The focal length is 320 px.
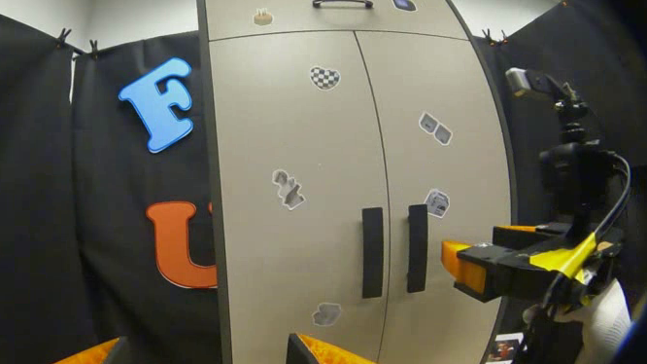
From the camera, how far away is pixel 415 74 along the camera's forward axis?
0.489m

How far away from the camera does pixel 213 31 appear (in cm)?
45.1

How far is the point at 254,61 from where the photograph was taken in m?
0.453

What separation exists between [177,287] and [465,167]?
0.870 meters

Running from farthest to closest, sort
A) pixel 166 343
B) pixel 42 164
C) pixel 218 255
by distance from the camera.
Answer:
1. pixel 166 343
2. pixel 42 164
3. pixel 218 255

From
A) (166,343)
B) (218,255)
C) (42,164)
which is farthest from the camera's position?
(166,343)

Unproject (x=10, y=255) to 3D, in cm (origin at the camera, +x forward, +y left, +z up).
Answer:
(46.8, 78.1, -20.7)

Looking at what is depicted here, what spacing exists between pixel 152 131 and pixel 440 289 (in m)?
0.934

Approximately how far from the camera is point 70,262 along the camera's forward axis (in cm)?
68.7

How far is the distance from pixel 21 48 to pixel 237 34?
781mm

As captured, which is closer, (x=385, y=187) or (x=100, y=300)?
(x=385, y=187)

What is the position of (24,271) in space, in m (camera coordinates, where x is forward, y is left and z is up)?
(0.505, 0.771, -0.267)

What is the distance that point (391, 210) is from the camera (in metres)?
0.463

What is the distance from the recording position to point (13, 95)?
20.64 inches

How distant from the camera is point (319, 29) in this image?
1.567 ft

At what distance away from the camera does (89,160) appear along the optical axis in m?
0.809

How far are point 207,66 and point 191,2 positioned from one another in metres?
1.356

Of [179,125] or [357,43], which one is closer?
[357,43]

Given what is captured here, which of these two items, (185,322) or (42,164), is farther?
(185,322)

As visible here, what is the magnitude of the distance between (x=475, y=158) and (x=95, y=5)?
2.076m

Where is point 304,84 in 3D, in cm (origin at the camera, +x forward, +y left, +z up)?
(46.2, 2.0, 17.0)

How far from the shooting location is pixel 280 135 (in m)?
0.448

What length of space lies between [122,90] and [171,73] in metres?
0.186
